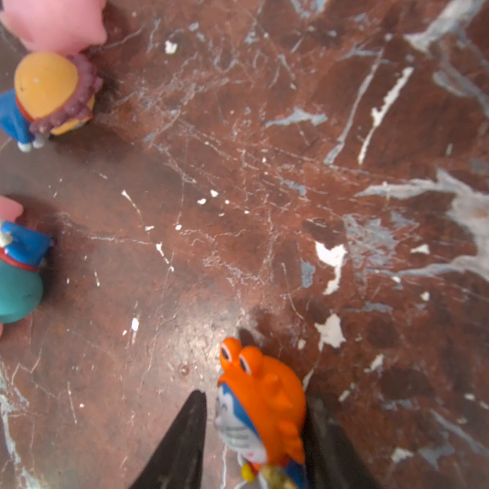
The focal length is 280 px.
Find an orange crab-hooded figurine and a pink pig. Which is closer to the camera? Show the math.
Orange crab-hooded figurine: at (262, 403), depth: about 8.2 cm
Pink pig: at (58, 26), depth: about 11.7 cm
Comparison: 8.2 < 11.7
Closer to the camera: orange crab-hooded figurine
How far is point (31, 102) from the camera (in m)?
0.113
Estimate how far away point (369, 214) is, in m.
0.093
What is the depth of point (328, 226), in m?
0.097
